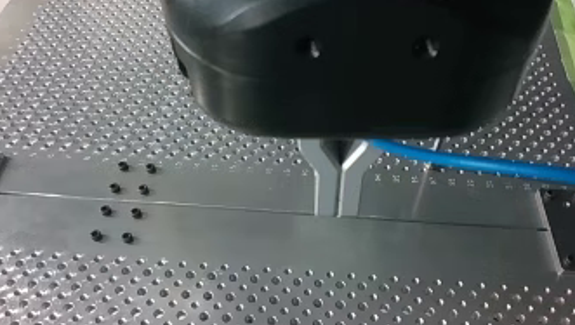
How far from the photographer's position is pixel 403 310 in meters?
0.47

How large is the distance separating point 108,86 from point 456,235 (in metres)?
0.45

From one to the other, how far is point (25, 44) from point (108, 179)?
286 millimetres

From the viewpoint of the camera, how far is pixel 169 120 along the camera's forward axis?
62.8 centimetres

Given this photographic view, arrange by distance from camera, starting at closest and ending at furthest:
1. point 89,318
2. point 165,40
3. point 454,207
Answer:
point 89,318 → point 454,207 → point 165,40

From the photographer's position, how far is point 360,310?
18.43 inches

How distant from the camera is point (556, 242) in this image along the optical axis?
0.51m

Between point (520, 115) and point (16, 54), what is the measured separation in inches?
25.48

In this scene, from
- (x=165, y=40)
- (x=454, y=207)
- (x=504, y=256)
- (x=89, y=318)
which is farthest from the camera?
(x=165, y=40)

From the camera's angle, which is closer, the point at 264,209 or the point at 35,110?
the point at 264,209

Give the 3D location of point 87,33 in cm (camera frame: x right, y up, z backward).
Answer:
(-27.5, 17.7, -74.2)

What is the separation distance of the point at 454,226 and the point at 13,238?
434mm

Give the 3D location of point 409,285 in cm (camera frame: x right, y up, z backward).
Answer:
(11.3, -11.4, -48.4)

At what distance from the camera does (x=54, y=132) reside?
613mm

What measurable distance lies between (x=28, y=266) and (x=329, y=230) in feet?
0.94

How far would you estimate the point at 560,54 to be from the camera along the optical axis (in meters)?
0.72

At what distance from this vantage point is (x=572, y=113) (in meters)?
0.64

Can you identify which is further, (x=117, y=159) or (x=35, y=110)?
(x=35, y=110)

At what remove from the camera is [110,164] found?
582 millimetres

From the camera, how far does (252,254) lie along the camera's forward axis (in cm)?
50.6

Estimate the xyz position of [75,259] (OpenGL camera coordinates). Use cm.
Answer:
(-20.1, -9.2, -50.4)

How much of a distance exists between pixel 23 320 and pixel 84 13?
477 mm

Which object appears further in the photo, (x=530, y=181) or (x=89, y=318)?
(x=530, y=181)
